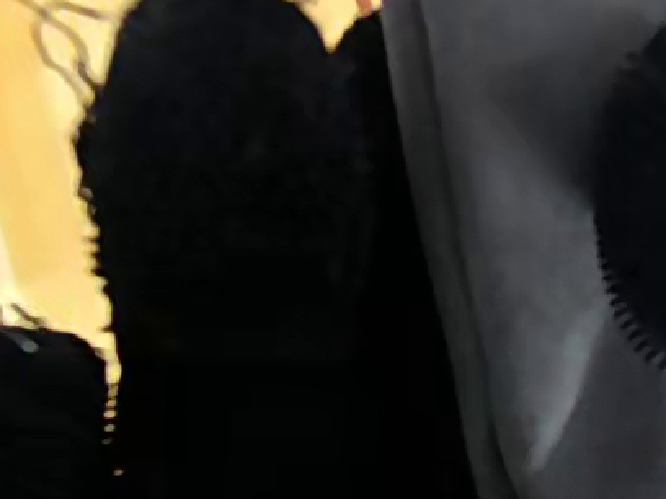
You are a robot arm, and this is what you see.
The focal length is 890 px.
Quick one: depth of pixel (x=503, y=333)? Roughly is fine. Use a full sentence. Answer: From the lens, pixel (x=503, y=333) is about 9 cm away.
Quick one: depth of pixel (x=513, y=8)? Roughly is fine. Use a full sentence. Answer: From the lens, pixel (x=513, y=8) is about 9 cm away.
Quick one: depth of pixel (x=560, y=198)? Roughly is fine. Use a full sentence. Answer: From the lens, pixel (x=560, y=198) is about 9 cm away.
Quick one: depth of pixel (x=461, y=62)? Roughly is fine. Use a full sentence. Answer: From the lens, pixel (x=461, y=62) is about 9 cm away.
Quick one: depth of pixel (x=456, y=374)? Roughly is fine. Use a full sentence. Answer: From the lens, pixel (x=456, y=374) is about 9 cm away.
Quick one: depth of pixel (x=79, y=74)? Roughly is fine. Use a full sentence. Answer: From the lens, pixel (x=79, y=74) is about 52 cm away.
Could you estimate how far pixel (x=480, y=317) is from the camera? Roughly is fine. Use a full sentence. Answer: The depth at pixel (x=480, y=317) is 9 cm.
